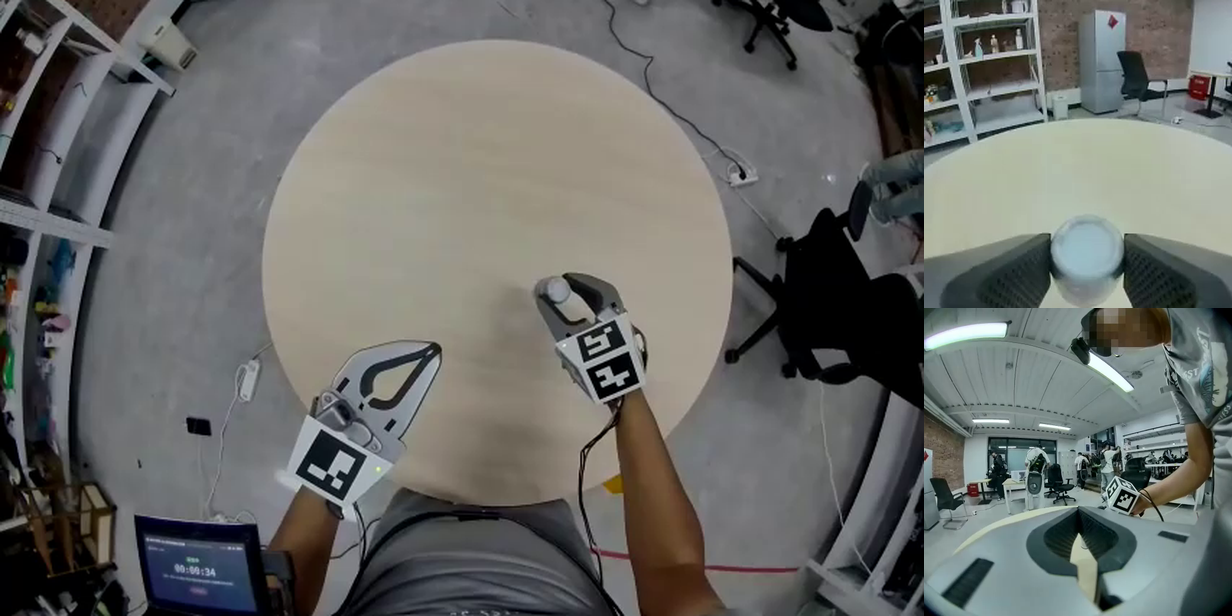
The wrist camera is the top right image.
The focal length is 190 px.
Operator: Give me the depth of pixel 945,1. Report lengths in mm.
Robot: 1404
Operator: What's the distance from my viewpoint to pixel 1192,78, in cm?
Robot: 376.8
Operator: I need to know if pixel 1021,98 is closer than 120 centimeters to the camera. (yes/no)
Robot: no
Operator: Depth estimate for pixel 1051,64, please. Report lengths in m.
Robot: 2.850
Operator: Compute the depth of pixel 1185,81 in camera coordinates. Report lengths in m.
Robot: 4.385
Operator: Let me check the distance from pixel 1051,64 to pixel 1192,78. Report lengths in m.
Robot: 3.279
